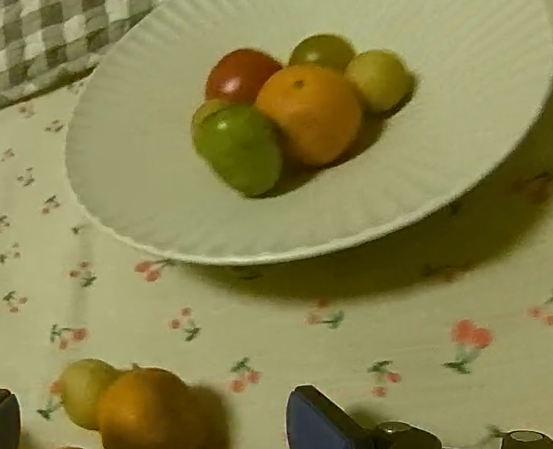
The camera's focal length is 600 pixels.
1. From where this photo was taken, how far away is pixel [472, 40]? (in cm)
23.6
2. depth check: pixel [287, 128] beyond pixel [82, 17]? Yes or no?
no
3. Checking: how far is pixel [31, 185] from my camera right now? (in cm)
31.4
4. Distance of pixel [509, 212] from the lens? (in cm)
20.7
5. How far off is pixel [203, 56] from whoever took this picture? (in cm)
29.9
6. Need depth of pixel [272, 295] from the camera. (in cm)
21.7
